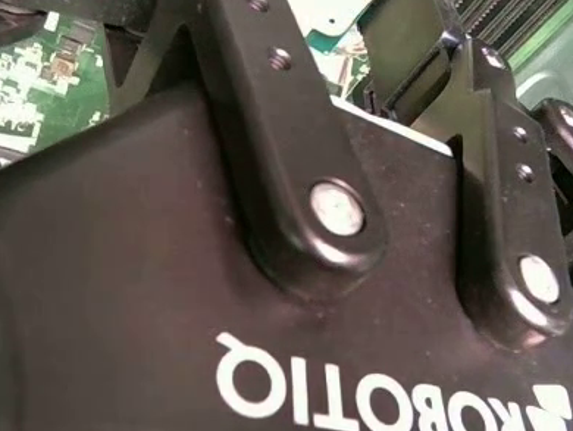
Q: So which is further, the surface at (463, 278) or the surface at (356, 74)?
A: The surface at (356, 74)
Q: So which is further, the surface at (243, 255) or the surface at (83, 44)?
A: The surface at (83, 44)
Q: So which is further, the surface at (469, 414) or the surface at (532, 99)?
A: The surface at (532, 99)
Q: how far away is the surface at (400, 331) from the camera in this shot
A: Approximately 6.8 centimeters
Q: What distance is there between the surface at (400, 331) and the surface at (243, 255)?
A: Approximately 2.1 centimeters
